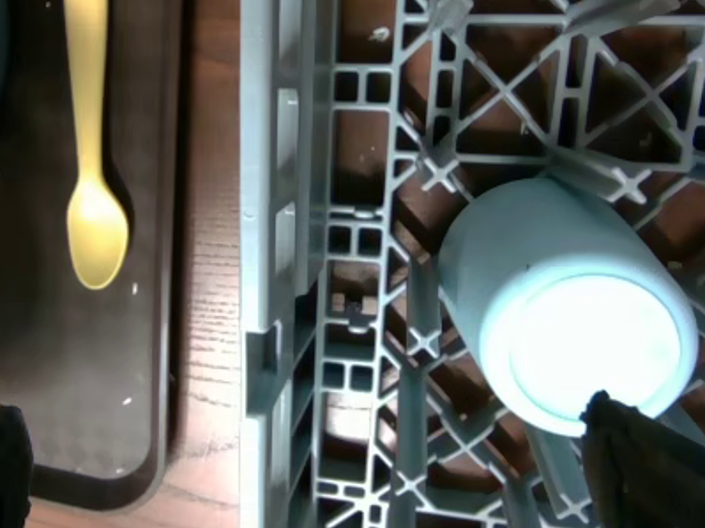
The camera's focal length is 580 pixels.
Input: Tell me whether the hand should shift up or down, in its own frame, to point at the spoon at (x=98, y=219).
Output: Down.
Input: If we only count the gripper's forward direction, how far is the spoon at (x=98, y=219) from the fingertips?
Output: 193 mm.
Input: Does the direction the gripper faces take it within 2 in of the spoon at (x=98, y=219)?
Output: Nope.
